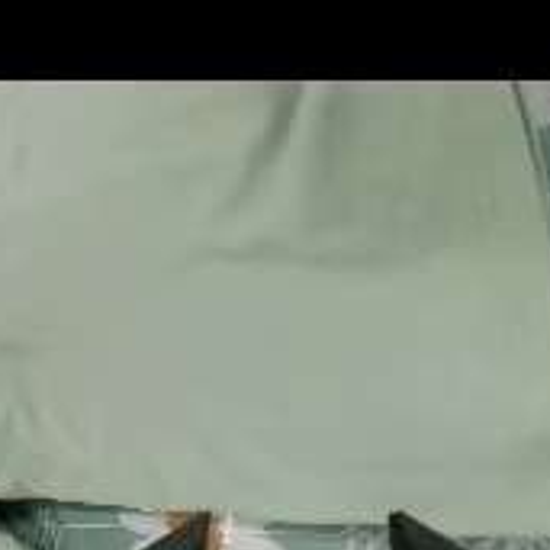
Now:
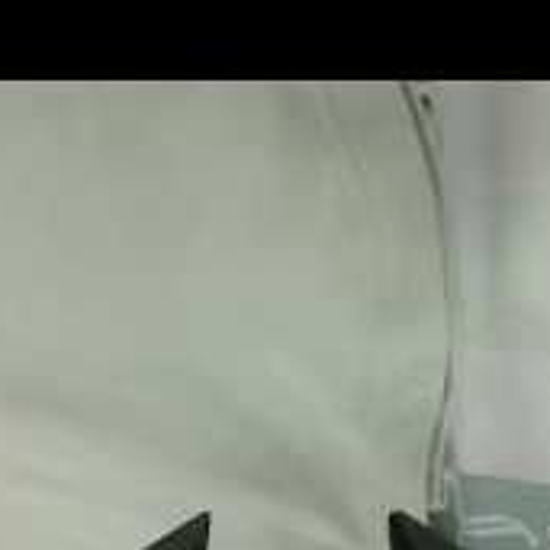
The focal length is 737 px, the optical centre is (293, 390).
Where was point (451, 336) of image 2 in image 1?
out of view
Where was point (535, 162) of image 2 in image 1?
out of view
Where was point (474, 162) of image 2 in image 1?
out of view
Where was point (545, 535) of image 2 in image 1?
out of view
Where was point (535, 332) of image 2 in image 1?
out of view
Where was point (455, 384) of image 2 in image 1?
out of view
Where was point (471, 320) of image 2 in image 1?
out of view
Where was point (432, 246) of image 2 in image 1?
out of view
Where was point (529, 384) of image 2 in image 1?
out of view
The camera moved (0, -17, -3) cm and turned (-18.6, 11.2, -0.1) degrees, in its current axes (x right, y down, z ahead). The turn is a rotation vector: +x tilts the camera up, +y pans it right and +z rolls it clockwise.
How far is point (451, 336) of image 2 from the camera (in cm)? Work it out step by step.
Match in image 1: out of view, so can't triangulate
Depth by eye ≈ 19.9 cm
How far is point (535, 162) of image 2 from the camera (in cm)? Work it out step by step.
Match in image 1: out of view, so can't triangulate
Depth by eye ≈ 16.7 cm
